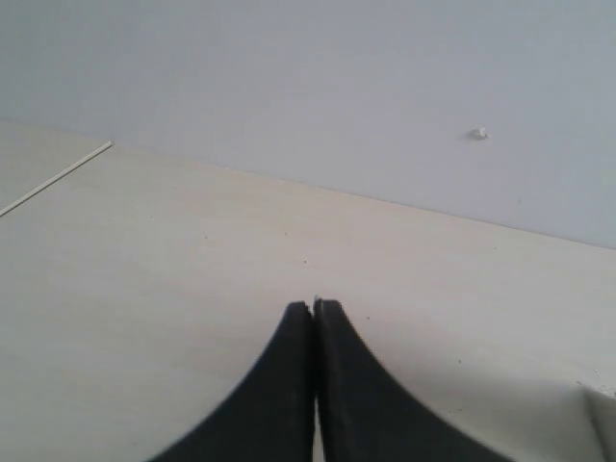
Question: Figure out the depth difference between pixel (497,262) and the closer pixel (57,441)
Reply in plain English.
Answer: Just about 29.5 cm.

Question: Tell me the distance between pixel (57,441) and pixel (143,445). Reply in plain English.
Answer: Estimated: 5.3 cm.

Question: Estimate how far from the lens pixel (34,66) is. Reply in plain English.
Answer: Its depth is about 67.4 cm.

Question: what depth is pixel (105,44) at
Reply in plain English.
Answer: Looks like 64.2 cm.

